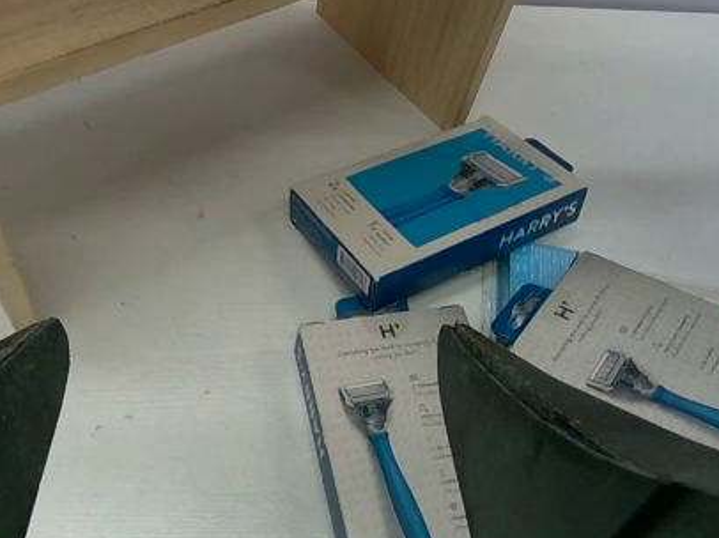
Prompt: Estimate the distance that separates the surface at (528, 319) and the surface at (544, 169). Tell me briefly.
Response: Close to 5.1 in.

Prompt: Which of the surface at (199, 57) and the surface at (684, 296) is at the greater distance from the camera? Tell me briefly.
Response: That's the surface at (199, 57).

Prompt: Based on this photo, what's the distance between the surface at (199, 57) and the surface at (190, 255)? Tell me briefly.
Response: Best guess: 8.6 in.

Prompt: I need to know which is nearer the camera, the surface at (643, 193) or the surface at (528, 319). Tell me briefly.
Response: The surface at (528, 319) is nearer the lens.

Prompt: depth of the surface at (544, 169)
Tell me briefly.
Response: Roughly 21.3 in.

Prompt: How long would a straight line from the surface at (236, 473) to the surface at (643, 193) be? Tell me briefly.
Response: Around 16.3 in, point to point.

Prompt: Range to the surface at (236, 473)? Tell me briefly.
Response: Estimated at 16.5 in.

Prompt: Guess how far the surface at (190, 255) is from the lens. Tell me briefly.
Response: 19.7 in, roughly.

